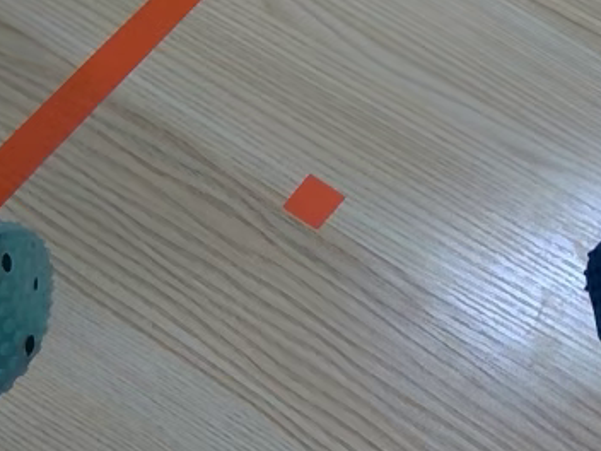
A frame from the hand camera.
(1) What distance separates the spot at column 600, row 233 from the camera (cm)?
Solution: 29.2 cm
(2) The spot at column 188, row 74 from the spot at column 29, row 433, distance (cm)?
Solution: 16.8 cm
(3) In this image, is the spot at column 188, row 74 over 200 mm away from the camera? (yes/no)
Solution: yes
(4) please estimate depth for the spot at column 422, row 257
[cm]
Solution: 28.8 cm
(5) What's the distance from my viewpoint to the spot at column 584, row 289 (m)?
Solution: 0.282 m
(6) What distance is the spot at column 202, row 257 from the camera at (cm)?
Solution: 28.8 cm
